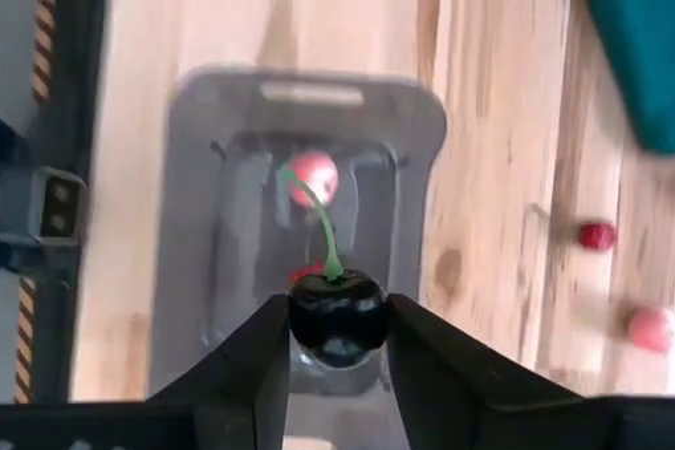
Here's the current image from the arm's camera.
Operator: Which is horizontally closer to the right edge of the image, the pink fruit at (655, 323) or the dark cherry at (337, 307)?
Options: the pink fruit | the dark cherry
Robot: the pink fruit
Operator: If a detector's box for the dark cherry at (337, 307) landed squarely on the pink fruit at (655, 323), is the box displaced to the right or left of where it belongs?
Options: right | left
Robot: right
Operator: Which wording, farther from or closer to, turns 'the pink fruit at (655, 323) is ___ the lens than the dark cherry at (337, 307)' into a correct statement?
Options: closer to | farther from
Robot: farther from
